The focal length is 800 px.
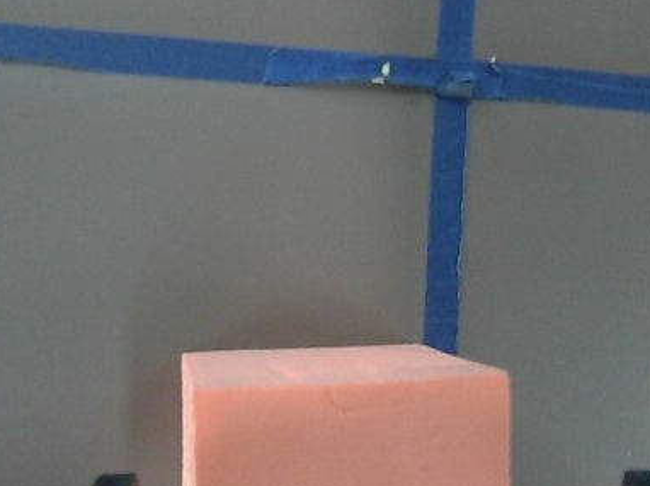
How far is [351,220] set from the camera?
8.28 inches

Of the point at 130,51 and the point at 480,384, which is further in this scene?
the point at 130,51

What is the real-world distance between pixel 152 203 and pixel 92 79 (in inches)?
1.31

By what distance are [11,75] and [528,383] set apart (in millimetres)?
156

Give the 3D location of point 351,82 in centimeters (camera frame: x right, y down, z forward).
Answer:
(0.7, -4.2, 21.1)

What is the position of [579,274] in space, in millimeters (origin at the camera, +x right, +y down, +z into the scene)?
(71, 9, 223)

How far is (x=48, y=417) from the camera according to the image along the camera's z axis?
194 mm

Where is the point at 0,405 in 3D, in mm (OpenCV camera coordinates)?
(-79, 40, 192)

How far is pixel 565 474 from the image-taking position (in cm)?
22.0

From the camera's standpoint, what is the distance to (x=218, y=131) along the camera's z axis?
0.670 ft

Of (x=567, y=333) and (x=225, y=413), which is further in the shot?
(x=567, y=333)

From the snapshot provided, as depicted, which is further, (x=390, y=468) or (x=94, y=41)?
(x=94, y=41)

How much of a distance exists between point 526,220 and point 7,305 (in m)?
0.137

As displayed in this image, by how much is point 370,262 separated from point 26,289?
0.285 ft

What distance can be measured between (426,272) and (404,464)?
0.248ft

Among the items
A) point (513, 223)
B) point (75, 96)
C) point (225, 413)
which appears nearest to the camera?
point (225, 413)

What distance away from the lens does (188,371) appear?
0.177 meters

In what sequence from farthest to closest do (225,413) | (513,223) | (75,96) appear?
(513,223) → (75,96) → (225,413)

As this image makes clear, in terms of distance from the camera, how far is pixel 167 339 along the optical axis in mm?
200

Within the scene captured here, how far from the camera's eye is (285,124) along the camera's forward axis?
20.8cm

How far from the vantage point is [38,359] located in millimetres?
194

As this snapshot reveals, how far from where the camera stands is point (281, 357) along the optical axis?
0.188 m

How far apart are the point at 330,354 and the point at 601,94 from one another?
0.106 m
